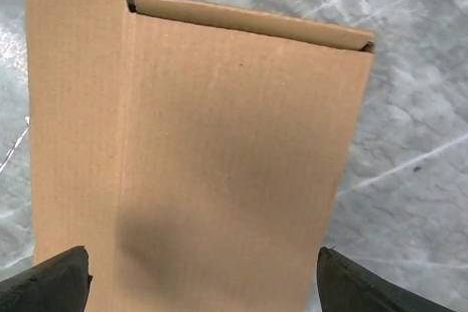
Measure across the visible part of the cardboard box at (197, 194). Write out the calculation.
True size ≈ 13.6 cm
Edges: (32, 194), (334, 194)
Apparent size = 334 - 32 = 302 px
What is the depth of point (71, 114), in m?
0.16
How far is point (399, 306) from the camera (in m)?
0.09
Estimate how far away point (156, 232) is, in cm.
17.0
